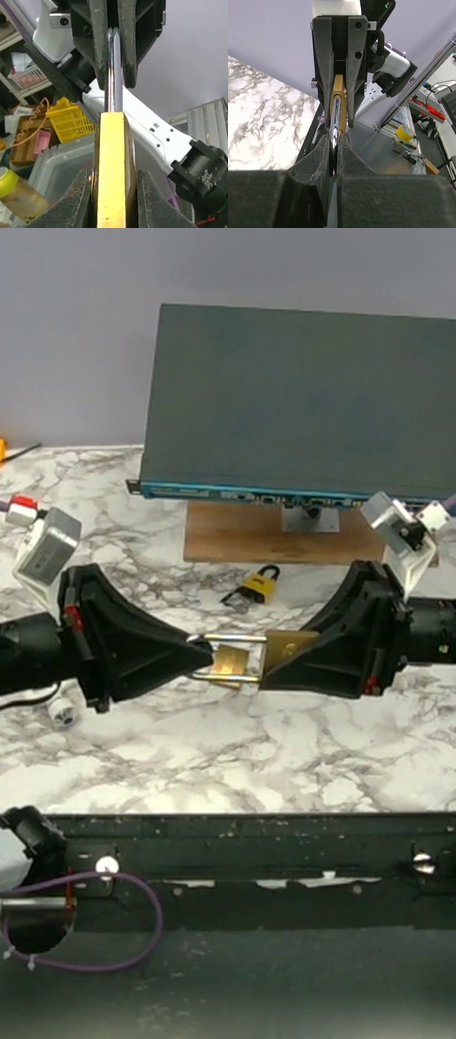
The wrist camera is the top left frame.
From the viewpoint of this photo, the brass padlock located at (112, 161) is 0.109 m away.
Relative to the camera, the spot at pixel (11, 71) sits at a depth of 2.555 m.
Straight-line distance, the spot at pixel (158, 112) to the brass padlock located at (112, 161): 0.778 m.
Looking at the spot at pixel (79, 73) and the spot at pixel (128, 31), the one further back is the spot at pixel (79, 73).
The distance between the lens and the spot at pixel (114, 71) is 0.165 m.
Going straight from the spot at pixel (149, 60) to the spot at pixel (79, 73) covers 0.262 m.
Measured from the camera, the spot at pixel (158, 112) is 0.878 m away.
